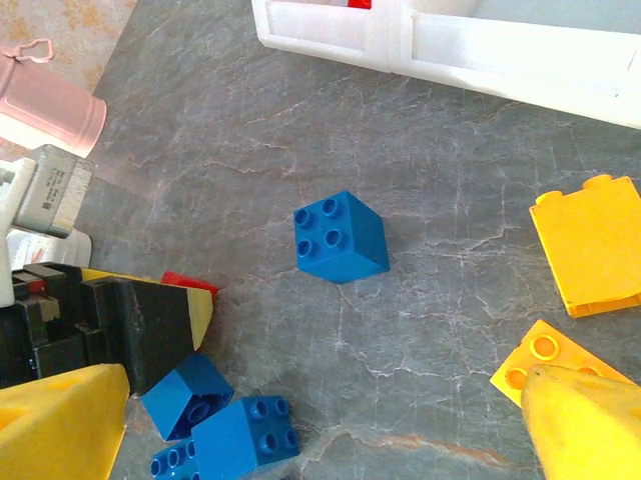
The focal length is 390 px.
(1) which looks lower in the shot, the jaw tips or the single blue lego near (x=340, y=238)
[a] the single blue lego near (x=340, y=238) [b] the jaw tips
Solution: [b] the jaw tips
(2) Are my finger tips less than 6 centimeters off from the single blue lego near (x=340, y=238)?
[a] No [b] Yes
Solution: [a] No
